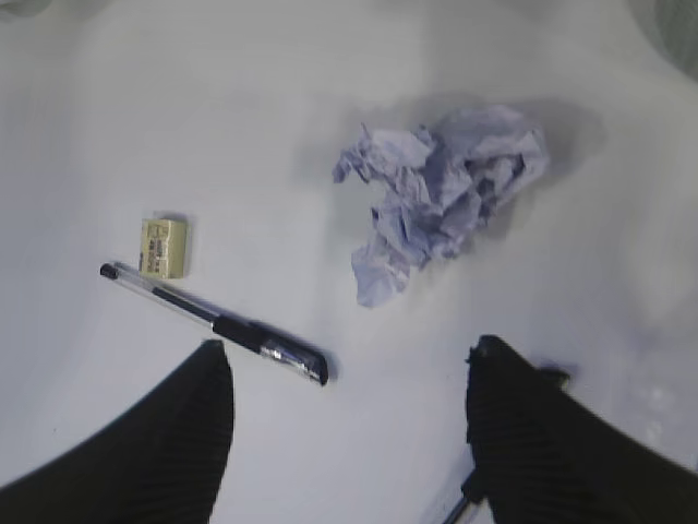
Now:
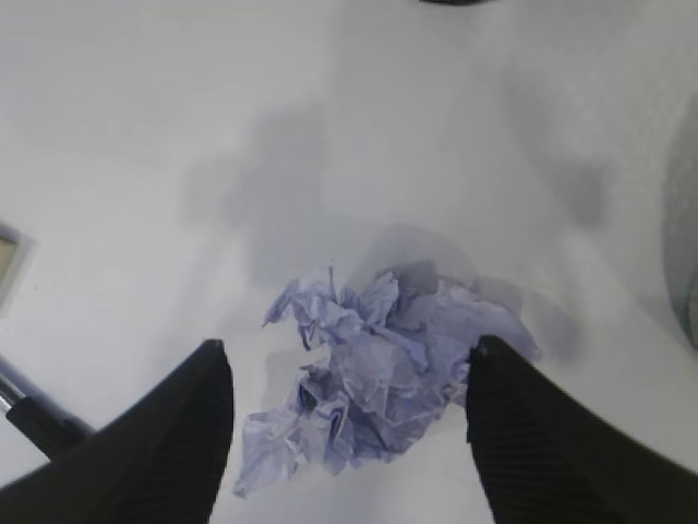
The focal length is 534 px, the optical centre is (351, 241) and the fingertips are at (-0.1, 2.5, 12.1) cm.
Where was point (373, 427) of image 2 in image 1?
[440, 230]
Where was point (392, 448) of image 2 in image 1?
[456, 237]
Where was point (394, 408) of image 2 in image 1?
[433, 192]
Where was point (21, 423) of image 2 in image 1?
[224, 332]
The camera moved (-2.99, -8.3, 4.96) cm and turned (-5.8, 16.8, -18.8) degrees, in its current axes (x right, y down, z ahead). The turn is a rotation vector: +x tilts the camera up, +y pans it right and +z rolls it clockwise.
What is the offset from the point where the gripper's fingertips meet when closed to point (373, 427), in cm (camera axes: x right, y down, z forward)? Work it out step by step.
In image 1: (440, 230)
Lens distortion: small
With the camera's turn undone = (440, 230) rotated by (5.8, -16.8, 18.8) degrees = (293, 180)
Shift in y = 180 - 427 = -247 px
Pixels from centre = 180 - 241 = -61 px
Depth = (focal length × move down - pixels from centre × move ahead) / shift = (534 × (-8.3) - (-61) × 4.96) / (-247) = (-4432.2 - (-302.56)) / (-247) = -4129.64 / (-247) = 16.7 cm
Right of the camera = (x - centre x) × depth / focal length = (373 - 351) × 16.7 / 534 = 0.7 cm
Down from the camera = (y - centre y) × depth / focal length = (427 - 241) × 16.7 / 534 = 5.8 cm
Offset = (right, down, depth) - fingertips = (0.7, 5.8, 16.7) - (-0.1, 2.5, 12.1) = (0.8, 3.3, 4.6) cm
Between the fingers? no
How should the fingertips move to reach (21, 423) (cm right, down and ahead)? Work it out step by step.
In image 1: (224, 332)
Lens distortion: small
With the camera's turn undone = (224, 332) rotated by (5.8, -16.8, 18.8) degrees = (28, 207)
Shift in y = 207 - 423 = -216 px
Pixels from centre = 207 - 241 = -34 px
Depth = (focal length × move down - pixels from centre × move ahead) / shift = (534 × (-8.3) - (-34) × 4.96) / (-216) = (-4432.2 - (-168.64)) / (-216) = -4263.56 / (-216) = 19.7 cm
Right of the camera = (x - centre x) × depth / focal length = (21 - 351) × 19.7 / 534 = -12.2 cm
Down from the camera = (y - centre y) × depth / focal length = (423 - 241) × 19.7 / 534 = 6.7 cm
Offset = (right, down, depth) - fingertips = (-12.2, 6.7, 19.7) - (-0.1, 2.5, 12.1) = (-12.1, 4.2, 7.6) cm
Between the fingers? no
